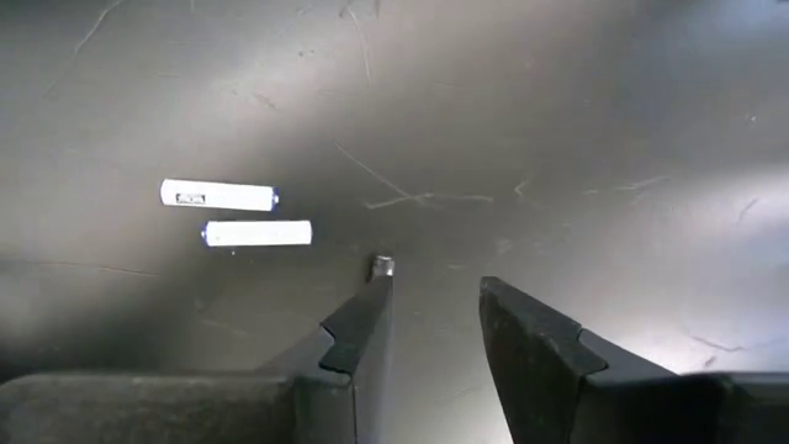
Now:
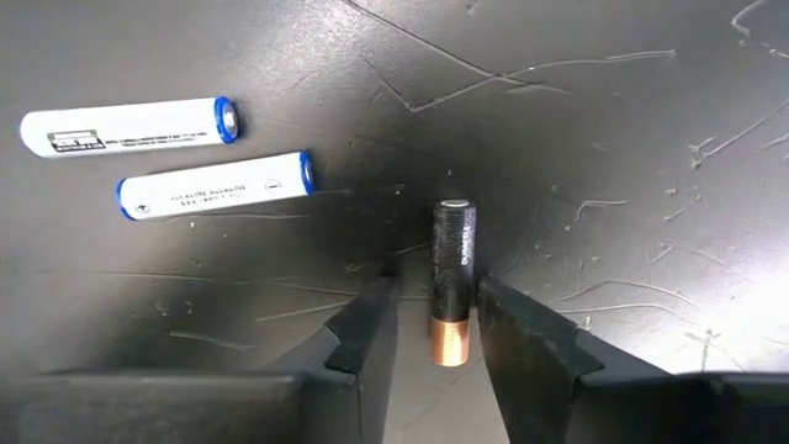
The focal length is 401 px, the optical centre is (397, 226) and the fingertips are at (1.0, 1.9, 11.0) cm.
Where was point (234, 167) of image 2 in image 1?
[273, 224]
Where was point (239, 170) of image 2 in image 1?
[275, 226]
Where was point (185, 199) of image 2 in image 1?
[243, 237]
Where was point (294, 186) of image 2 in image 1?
[304, 238]
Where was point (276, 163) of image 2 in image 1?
[296, 225]
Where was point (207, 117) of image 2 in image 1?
[267, 197]
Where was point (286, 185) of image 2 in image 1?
[300, 237]
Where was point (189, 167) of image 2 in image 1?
[247, 220]
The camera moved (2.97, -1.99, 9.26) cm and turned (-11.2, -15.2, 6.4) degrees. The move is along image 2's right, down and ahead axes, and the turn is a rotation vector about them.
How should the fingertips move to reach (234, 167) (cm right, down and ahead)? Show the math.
In image 1: (273, 224)
Lens distortion: small
Corrected for the turn = (273, 224) rotated by (11.2, 15.2, -6.4) degrees = (378, 154)
Shift in x = 378 - 234 = 144 px
Pixels from centre = 378 - 397 = -19 px
Depth = (focal length × move right - pixels from centre × move ahead) / shift = (401 × 2.97 - (-19) × 9.26) / 144 = (1190.97 - (-175.94)) / 144 = 1366.91 / 144 = 9.5 cm
Right of the camera = (x - centre x) × depth / focal length = (234 - 397) × 9.5 / 401 = -3.9 cm
Down from the camera = (y - centre y) × depth / focal length = (167 - 226) × 9.5 / 401 = -1.4 cm
Offset = (right, down, depth) - fingertips = (-3.9, -1.4, 9.5) - (1.0, 1.9, 11.0) = (-4.9, -3.3, -1.5) cm
Would closing now pinch that exact spot? no
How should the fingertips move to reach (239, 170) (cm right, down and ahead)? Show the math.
In image 1: (275, 226)
Lens distortion: small
Corrected for the turn = (275, 226) rotated by (11.2, 15.2, -6.4) degrees = (380, 156)
Shift in x = 380 - 239 = 141 px
Pixels from centre = 380 - 397 = -17 px
Depth = (focal length × move right - pixels from centre × move ahead) / shift = (401 × 2.97 - (-17) × 9.26) / 141 = (1190.97 - (-157.42)) / 141 = 1348.39 / 141 = 9.6 cm
Right of the camera = (x - centre x) × depth / focal length = (239 - 397) × 9.6 / 401 = -3.8 cm
Down from the camera = (y - centre y) × depth / focal length = (170 - 226) × 9.6 / 401 = -1.3 cm
Offset = (right, down, depth) - fingertips = (-3.8, -1.3, 9.6) - (1.0, 1.9, 11.0) = (-4.8, -3.2, -1.4) cm
Would closing now pinch that exact spot? no
